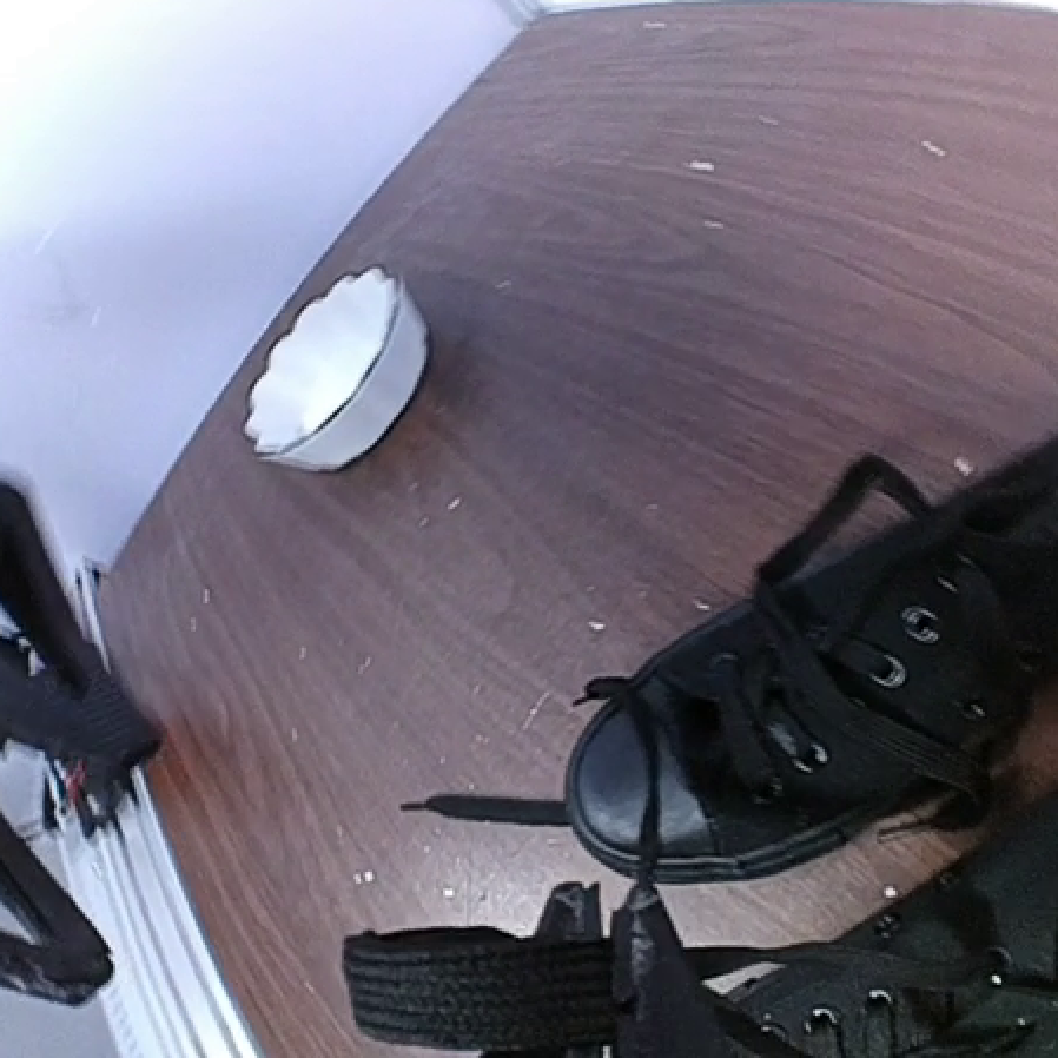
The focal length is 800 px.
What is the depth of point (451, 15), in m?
0.70
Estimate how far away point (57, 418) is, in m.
0.62
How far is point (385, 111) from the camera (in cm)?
70.7
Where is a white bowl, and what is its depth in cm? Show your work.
Position in the image: (335, 371)
Edges: (269, 461), (408, 294)
Size in pixels = √((408 − 269)² + (461 − 294)²) = 217 px
Physical size ≈ 13.2 cm
Distance = focal length × physical size / size in pixels = 800 × 13.2 / 217 = 48.7 cm
